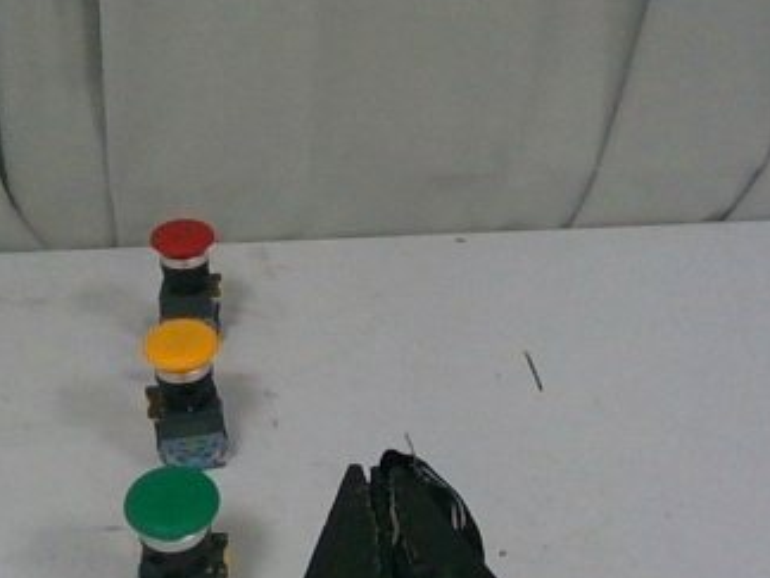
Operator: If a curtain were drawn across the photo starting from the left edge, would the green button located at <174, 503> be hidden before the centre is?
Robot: yes
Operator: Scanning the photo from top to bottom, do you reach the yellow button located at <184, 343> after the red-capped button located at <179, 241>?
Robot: yes
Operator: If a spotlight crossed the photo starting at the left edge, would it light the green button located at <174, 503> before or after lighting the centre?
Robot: before
